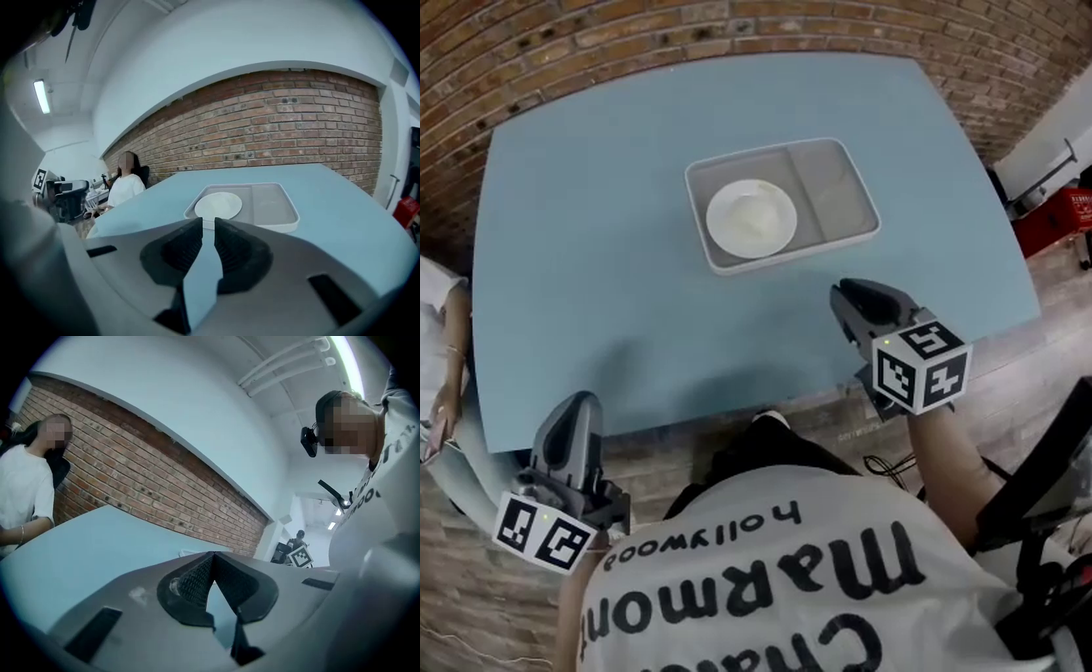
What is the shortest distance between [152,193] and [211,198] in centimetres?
42.5

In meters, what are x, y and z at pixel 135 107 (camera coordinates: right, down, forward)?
(-0.836, -0.694, 0.854)

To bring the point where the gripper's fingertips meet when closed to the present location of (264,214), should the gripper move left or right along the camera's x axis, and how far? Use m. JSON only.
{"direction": "right", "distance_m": 0.160}

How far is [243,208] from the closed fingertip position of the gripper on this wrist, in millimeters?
227

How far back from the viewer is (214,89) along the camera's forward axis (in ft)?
2.127

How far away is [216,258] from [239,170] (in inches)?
22.75

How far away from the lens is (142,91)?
75.3 cm

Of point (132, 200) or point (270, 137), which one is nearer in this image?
point (132, 200)

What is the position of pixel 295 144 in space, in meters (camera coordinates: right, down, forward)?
(0.597, -0.177, 0.550)

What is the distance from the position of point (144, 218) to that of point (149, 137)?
106.0 cm

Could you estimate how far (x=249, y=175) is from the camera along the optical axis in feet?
1.852

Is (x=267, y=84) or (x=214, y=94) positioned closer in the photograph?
(x=267, y=84)

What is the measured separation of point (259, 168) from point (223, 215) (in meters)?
0.503

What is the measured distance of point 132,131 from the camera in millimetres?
1194

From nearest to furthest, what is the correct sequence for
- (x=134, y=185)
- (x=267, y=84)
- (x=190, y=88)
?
(x=267, y=84) → (x=190, y=88) → (x=134, y=185)

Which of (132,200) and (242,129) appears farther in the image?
(242,129)

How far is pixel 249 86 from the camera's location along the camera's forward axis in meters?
0.552

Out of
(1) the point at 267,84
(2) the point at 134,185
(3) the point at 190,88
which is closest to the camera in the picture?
(1) the point at 267,84

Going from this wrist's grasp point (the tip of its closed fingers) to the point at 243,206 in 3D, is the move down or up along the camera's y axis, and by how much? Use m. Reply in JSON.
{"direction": "down", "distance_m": 0.066}

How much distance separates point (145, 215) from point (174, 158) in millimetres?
725

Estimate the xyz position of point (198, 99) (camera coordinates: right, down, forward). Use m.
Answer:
(-0.093, -0.584, 0.721)

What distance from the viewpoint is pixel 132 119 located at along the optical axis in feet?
3.042

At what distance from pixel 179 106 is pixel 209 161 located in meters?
0.588

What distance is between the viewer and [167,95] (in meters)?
0.665

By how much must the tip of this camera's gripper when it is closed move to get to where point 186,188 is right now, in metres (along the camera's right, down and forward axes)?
(-0.128, 0.056, 0.461)

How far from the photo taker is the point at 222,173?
0.706 m

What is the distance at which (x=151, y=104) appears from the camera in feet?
2.465
